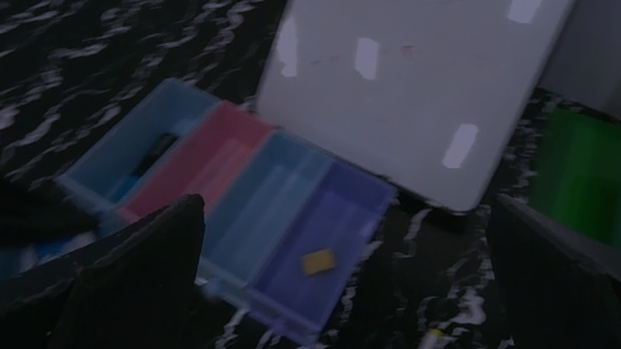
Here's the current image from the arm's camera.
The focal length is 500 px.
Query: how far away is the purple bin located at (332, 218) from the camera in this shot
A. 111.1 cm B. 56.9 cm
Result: B. 56.9 cm
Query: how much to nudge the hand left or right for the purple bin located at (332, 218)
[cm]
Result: left 1.4 cm
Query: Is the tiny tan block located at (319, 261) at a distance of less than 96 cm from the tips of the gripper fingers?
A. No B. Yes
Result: B. Yes
